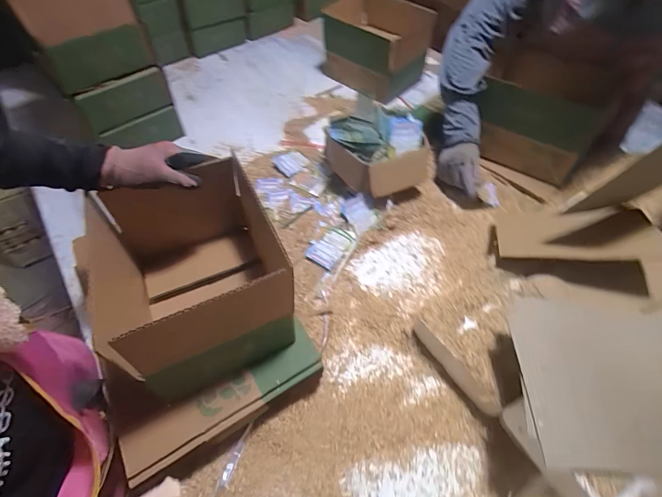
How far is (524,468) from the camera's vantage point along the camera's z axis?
0.498m

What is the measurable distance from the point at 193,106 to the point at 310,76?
37.4cm

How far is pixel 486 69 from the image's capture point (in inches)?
29.28

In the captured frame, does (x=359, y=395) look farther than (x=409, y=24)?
No

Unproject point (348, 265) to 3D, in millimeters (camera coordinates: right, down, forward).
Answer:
(35, 34, 704)

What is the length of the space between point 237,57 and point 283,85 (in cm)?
22.3

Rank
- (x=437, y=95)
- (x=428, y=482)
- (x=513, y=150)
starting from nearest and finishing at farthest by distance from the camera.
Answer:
(x=428, y=482) → (x=513, y=150) → (x=437, y=95)

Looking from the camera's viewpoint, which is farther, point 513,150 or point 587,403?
point 513,150

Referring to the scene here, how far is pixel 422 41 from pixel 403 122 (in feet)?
1.662

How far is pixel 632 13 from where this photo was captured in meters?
0.655

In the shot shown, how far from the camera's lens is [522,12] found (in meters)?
0.708

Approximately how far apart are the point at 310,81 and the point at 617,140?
34.07 inches

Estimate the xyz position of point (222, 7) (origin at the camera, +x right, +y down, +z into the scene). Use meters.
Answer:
(-0.339, -0.753, 1.101)

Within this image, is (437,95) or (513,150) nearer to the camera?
(513,150)

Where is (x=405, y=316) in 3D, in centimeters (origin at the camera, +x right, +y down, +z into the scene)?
(13.5, 12.5, 64.4)

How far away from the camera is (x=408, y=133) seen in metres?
0.737

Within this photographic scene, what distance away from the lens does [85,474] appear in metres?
0.287

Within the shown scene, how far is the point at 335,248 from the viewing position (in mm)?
716

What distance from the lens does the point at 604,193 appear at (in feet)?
1.808

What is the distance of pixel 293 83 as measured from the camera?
1.124 metres

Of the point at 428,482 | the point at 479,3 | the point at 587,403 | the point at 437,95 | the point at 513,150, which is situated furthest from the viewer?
the point at 437,95

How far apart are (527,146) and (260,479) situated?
0.828 m

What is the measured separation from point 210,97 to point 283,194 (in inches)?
19.51
